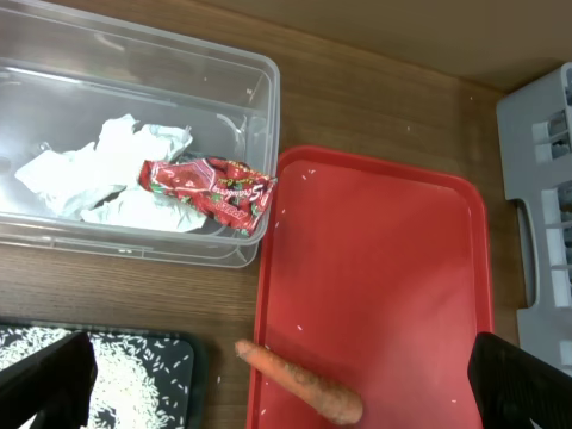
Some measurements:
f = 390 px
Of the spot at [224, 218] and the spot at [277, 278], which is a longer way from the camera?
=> The spot at [277, 278].
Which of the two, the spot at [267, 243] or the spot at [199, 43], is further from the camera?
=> The spot at [267, 243].
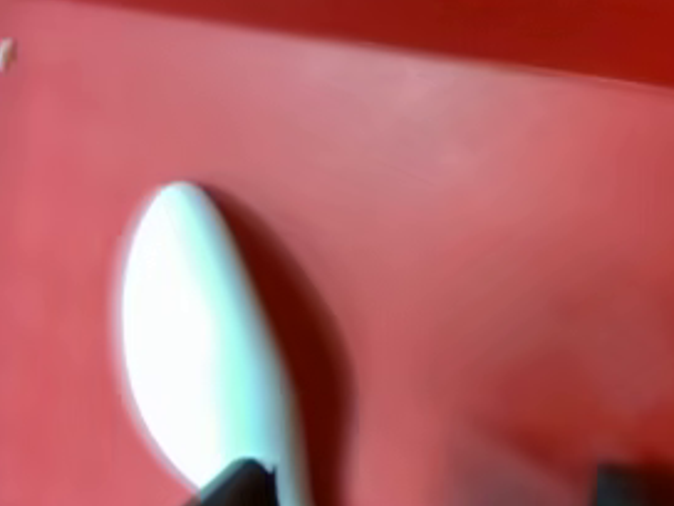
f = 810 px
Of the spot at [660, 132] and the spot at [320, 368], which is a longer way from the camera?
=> The spot at [320, 368].
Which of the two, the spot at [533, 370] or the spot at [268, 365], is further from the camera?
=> The spot at [268, 365].
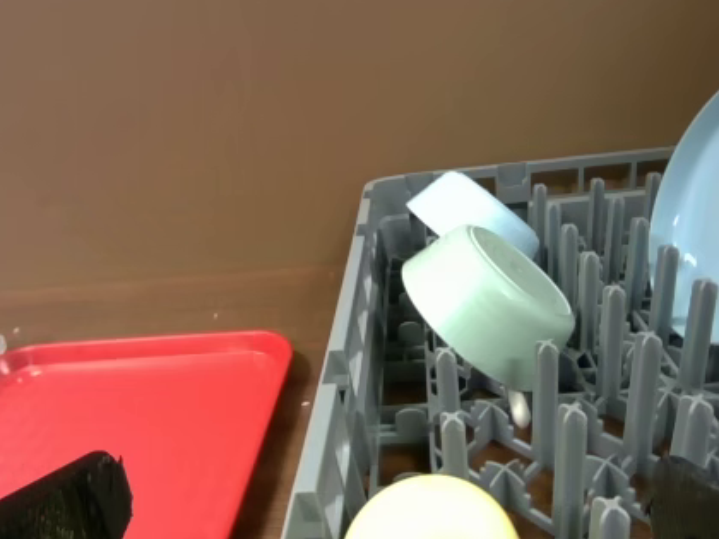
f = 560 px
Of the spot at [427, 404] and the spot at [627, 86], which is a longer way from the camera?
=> The spot at [627, 86].
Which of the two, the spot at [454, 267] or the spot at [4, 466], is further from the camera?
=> The spot at [4, 466].
